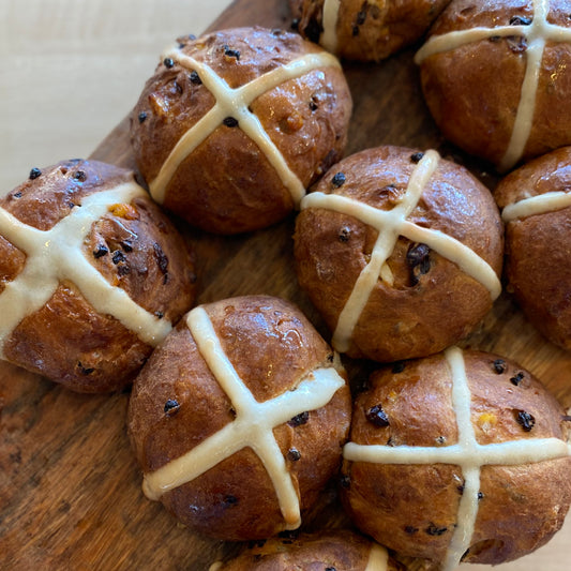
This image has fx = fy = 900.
Q: Looking at the white piped cross at (245, 424), how wide is it?
A: Approximately 0.069m.
Q: Looking at the glossy brioche bun at (210, 411), how wide is it?
A: Approximately 0.083m.
Q: Work out how far the white piped cross at (245, 424) is from the glossy brioche bun at (210, 411).
A: Approximately 0.013m.
